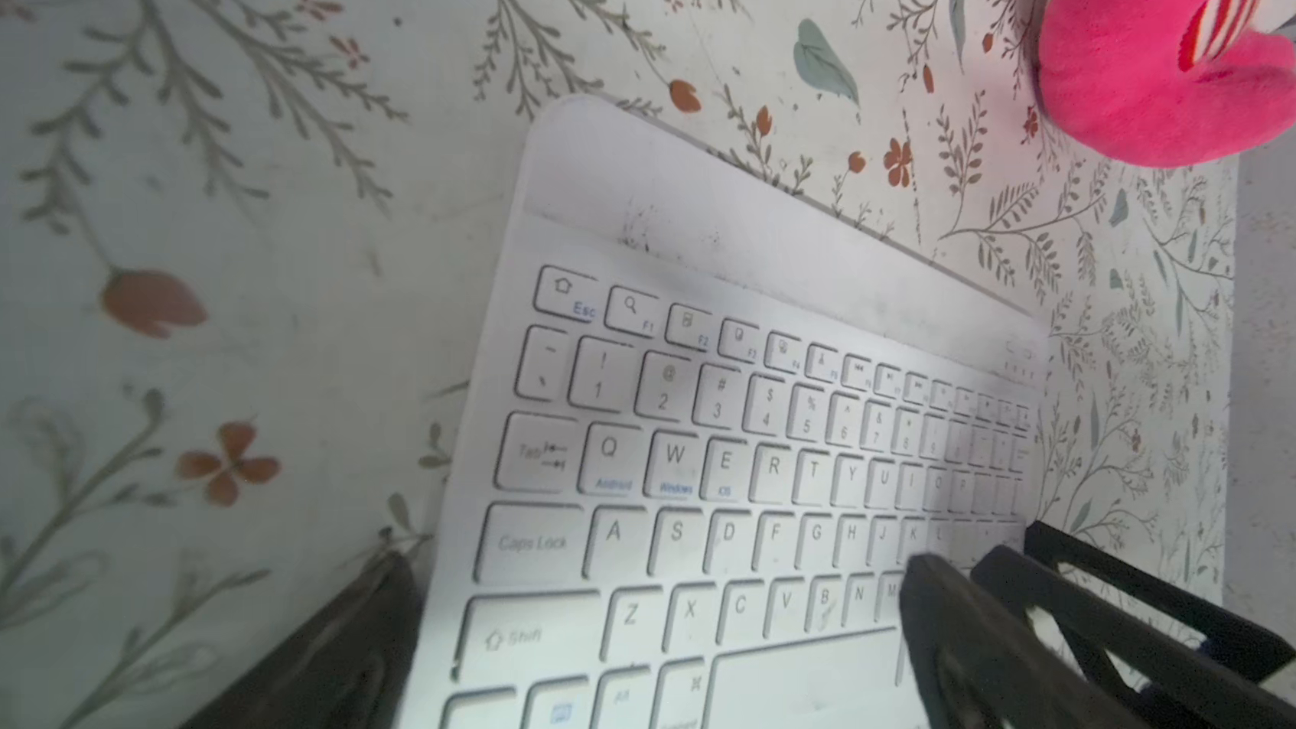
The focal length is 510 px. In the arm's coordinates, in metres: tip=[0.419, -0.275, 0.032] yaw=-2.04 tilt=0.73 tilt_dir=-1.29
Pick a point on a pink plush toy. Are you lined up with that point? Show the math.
Pink plush toy: pixel (1168, 37)
Spot straight below the gripper: (625, 538)
Gap right in the image ≈ 0.215 m
Gap up in the image ≈ 0.142 m
Image right, in the arm's axes = (cos(yaw), sin(yaw)) = (cos(-2.04), sin(-2.04)) = (-0.452, -0.892)
Image up, in the arm's axes = (-sin(yaw), cos(yaw)) = (0.892, -0.452)
Move = gap right × image right + gap up × image up = 0.215 × (-0.452, -0.892) + 0.142 × (0.892, -0.452) = (0.029, -0.256) m
Goal = tip + move = (0.419, -0.275) + (0.029, -0.256) = (0.448, -0.531) m
Length of the move = √(0.029² + (-0.256)²) = 0.258 m
Lined up (within 0.02 m)? 0.258 ≥ 0.02, so no
